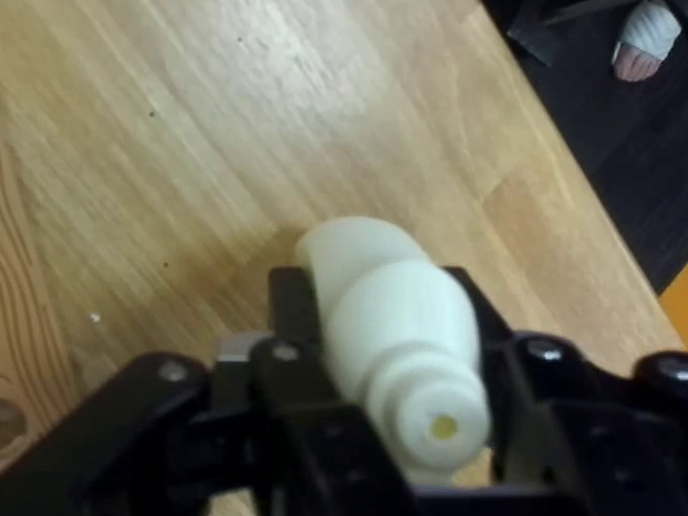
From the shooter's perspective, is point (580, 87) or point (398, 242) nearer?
point (398, 242)

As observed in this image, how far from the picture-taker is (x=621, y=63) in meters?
1.29

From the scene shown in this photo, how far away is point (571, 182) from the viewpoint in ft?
0.82

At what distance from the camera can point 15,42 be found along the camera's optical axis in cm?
16.1

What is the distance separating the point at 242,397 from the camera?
12.2 cm

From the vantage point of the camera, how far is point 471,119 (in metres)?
0.23

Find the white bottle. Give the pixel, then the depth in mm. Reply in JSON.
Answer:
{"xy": [405, 326], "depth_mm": 136}

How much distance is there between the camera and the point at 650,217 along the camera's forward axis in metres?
1.37

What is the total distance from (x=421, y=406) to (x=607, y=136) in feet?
4.14

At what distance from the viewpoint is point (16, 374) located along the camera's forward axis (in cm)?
16.1

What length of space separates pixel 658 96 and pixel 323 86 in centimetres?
128.0

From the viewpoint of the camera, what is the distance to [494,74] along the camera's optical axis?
0.23 metres

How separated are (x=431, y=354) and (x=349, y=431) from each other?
3.3 centimetres

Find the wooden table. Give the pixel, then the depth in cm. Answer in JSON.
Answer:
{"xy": [149, 96], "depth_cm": 17.8}

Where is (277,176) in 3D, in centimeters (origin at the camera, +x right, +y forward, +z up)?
(-1.7, 19.7, 2.1)

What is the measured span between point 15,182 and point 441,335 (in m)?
0.09

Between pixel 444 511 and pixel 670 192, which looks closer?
pixel 444 511

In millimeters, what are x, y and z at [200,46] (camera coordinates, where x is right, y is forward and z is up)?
(-35, 183, 52)
